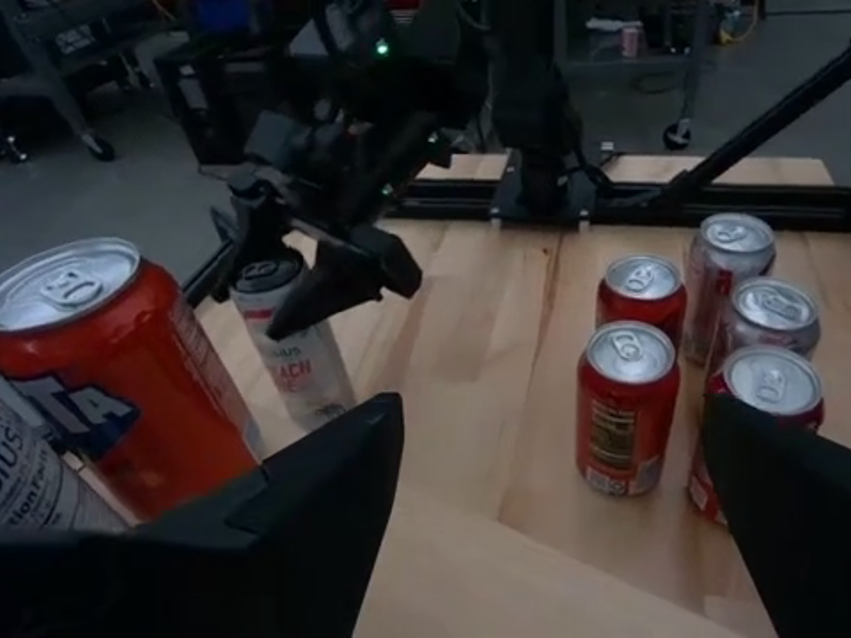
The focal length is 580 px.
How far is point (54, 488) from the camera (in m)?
0.13
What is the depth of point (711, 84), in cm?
307.7
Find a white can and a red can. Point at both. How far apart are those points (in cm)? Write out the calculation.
White can: at (302, 360), depth ≈ 41.9 cm
Red can: at (98, 346), depth ≈ 19.8 cm
Offset across the image ≈ 2.0 cm
Depth offset = 41.9 - 19.8 = 22.1 cm
Straight-line distance = √(offset across the image² + depth offset²) = √(2.0² + 22.1²) = 22.2 cm
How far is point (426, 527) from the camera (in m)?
0.26
